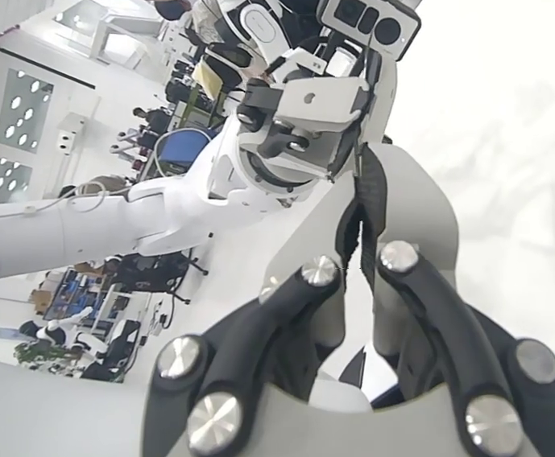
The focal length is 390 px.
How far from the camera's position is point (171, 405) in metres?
0.079

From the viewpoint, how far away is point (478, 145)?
0.304 metres

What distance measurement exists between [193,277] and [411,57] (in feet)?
15.203

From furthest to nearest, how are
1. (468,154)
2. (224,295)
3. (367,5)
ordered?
(224,295) → (468,154) → (367,5)

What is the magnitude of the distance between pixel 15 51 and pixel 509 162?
6.393 m

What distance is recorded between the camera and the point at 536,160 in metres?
0.245

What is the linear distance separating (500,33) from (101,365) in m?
5.004

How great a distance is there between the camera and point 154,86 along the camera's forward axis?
18.468ft

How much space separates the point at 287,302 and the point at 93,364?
507.9cm

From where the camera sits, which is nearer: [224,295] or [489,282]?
[489,282]

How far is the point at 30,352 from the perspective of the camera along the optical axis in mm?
4575

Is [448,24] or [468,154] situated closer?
[468,154]

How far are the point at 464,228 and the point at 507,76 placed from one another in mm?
153

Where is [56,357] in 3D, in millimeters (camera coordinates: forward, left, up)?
(4593, 2160, -1270)

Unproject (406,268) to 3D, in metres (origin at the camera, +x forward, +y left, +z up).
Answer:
(0.077, -0.029, -0.008)

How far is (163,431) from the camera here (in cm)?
7.9

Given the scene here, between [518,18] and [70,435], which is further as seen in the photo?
[70,435]

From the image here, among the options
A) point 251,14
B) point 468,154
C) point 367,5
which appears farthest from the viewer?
point 251,14

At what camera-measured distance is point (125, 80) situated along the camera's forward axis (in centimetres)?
556.6

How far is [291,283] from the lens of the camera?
8.4 cm

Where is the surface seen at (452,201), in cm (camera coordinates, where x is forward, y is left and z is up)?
(31.8, -16.8, 2.6)

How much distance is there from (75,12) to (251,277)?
16.356 feet

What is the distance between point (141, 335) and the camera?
4831 mm
